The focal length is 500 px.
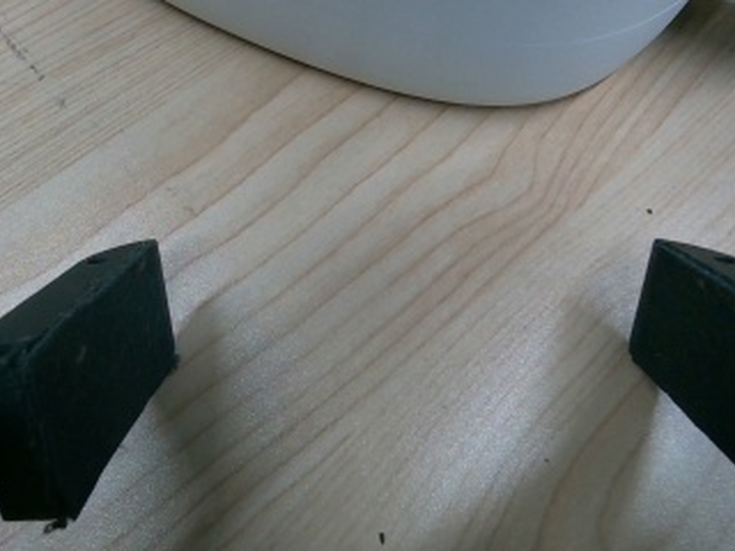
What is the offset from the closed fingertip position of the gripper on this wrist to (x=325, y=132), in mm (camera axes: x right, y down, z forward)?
(-20, -35, 4)

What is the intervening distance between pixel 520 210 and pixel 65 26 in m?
0.124

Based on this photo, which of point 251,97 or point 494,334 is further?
point 251,97

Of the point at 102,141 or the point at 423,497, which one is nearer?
the point at 423,497

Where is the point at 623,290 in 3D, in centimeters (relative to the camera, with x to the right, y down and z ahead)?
(5.2, 0.3, 10.2)

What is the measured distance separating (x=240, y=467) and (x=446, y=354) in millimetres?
43

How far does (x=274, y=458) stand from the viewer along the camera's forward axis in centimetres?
8.8

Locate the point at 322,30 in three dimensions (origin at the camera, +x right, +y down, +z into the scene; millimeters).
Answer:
(-10, -54, 109)

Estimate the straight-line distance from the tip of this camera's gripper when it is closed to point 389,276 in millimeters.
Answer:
11

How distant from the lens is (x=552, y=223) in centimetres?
10.8

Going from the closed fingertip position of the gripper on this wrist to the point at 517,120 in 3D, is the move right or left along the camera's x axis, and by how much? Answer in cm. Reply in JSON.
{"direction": "right", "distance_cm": 2.6}

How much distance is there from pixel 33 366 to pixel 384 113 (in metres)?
0.090

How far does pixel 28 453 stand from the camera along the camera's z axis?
0.184 ft

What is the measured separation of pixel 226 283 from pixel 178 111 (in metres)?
0.047

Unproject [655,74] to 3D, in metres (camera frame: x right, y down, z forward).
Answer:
(0.073, -0.051, 0.125)

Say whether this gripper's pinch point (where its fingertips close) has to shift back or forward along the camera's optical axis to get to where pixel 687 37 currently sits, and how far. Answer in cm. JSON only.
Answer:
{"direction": "forward", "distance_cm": 1.9}

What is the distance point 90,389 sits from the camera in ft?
0.213

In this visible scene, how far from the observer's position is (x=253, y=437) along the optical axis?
0.090 m

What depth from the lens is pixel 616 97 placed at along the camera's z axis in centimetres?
12.2

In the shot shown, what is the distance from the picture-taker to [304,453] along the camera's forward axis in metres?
0.089

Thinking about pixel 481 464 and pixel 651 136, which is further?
pixel 651 136

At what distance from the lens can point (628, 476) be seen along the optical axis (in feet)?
0.288

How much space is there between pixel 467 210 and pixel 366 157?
0.026m

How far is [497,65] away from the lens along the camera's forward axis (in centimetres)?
10.4

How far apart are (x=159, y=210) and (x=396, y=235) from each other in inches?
2.01
